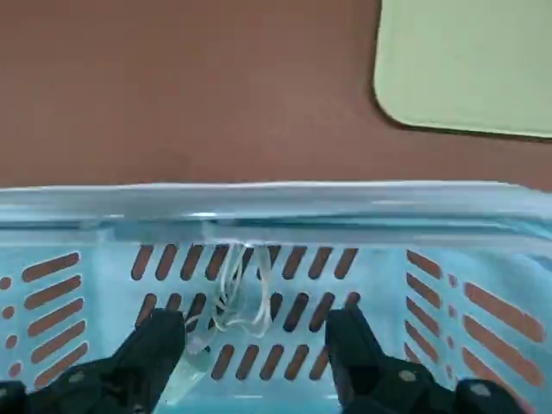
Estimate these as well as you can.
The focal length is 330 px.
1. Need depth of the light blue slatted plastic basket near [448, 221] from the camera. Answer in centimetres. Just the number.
9.4
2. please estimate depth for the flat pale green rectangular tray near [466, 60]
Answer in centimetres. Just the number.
25.5
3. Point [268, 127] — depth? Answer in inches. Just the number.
10.5
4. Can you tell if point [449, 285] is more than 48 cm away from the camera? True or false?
False.
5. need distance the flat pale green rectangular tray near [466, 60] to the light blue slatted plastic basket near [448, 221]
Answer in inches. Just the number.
8.7
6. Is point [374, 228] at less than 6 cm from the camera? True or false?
False.
